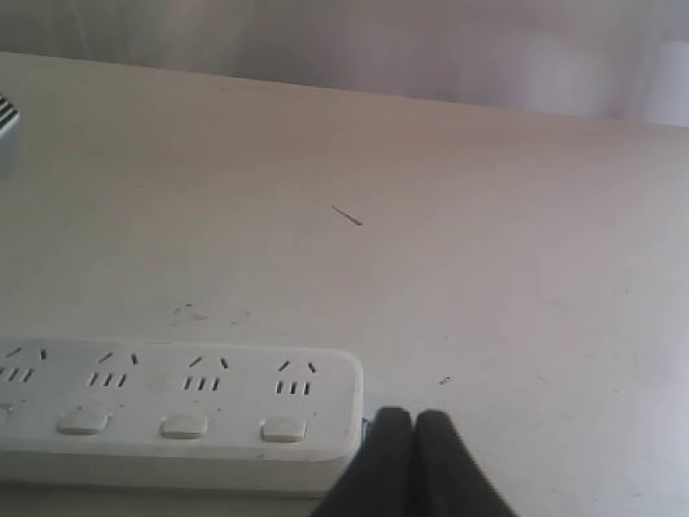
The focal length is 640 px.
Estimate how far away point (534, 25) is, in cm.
73.0
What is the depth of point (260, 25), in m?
0.759
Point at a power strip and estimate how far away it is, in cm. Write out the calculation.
Pixel: (139, 415)
Edge pixels: (176, 488), (182, 344)
Size in pixels = √((182 - 176)² + (488 - 344)²) = 144 px
Physical size ≈ 6.6 cm
Distance from the camera = focal length × physical size / size in pixels = 640 × 6.6 / 144 = 29.3 cm
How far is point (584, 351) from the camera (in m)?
0.394
